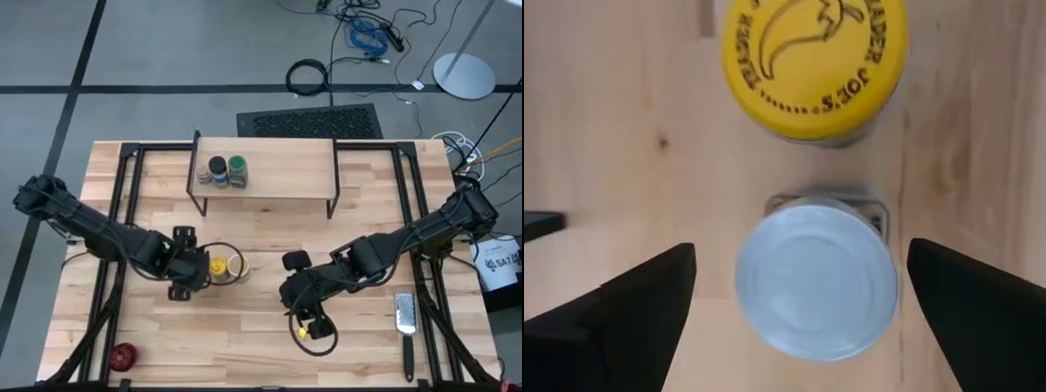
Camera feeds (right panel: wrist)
Prompt: how much to move the arm left or right and up or down so it lines up with the yellow jar near (815, 65)
A rough figure will do.
Response: 0 inches to the right, then 2 inches up

